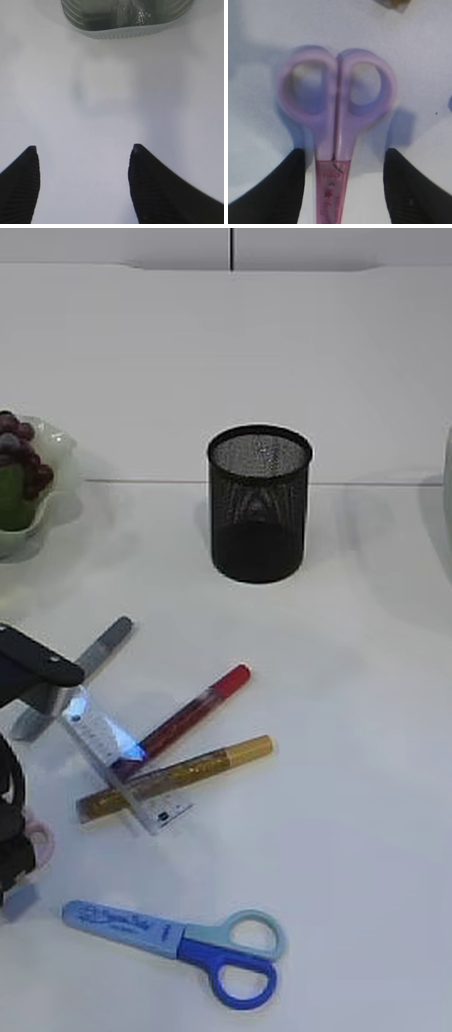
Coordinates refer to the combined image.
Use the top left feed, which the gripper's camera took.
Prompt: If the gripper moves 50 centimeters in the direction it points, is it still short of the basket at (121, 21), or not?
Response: No

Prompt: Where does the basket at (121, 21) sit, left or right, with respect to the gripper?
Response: My answer: right.

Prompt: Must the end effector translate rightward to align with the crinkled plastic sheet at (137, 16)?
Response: Yes

